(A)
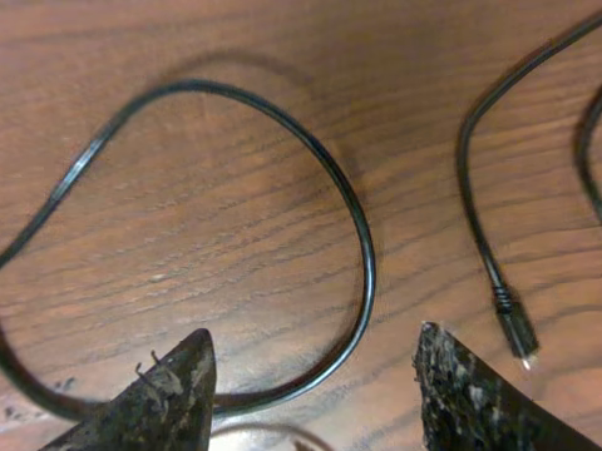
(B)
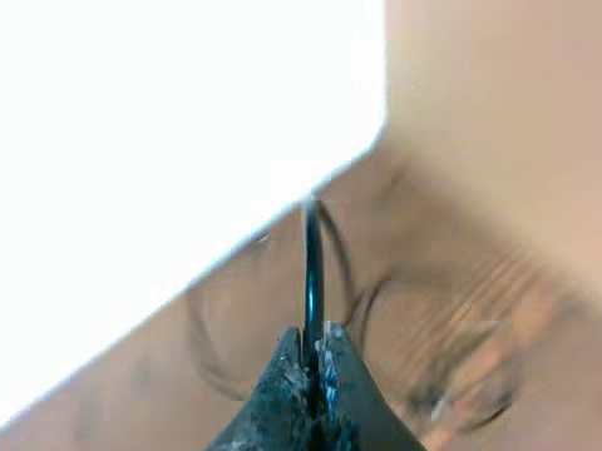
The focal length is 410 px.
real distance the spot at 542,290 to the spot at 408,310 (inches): 6.2
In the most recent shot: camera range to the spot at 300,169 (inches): 22.8
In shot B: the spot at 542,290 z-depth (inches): 18.7
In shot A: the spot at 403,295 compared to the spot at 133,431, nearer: spot at 133,431
